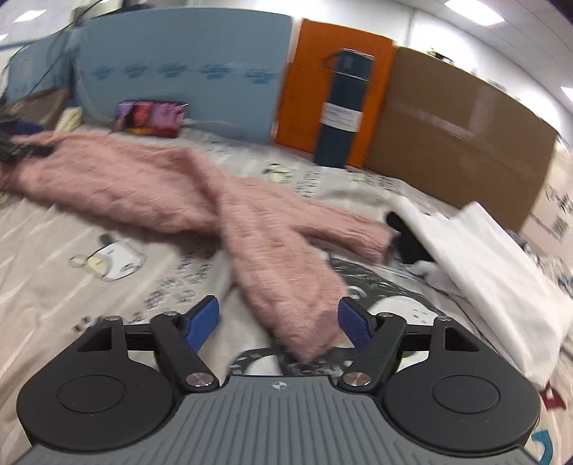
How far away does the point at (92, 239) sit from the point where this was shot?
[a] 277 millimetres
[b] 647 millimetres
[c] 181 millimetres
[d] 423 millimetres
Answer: c
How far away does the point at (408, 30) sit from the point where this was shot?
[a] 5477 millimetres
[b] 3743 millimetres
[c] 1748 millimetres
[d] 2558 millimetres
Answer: d
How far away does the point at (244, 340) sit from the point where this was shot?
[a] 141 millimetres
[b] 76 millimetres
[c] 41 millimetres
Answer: a
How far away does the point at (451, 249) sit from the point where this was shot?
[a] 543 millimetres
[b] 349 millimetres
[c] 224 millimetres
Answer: c
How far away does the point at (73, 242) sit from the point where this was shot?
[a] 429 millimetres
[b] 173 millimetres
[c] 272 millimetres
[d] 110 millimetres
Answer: b
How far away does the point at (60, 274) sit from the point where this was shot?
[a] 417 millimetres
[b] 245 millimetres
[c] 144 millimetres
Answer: c
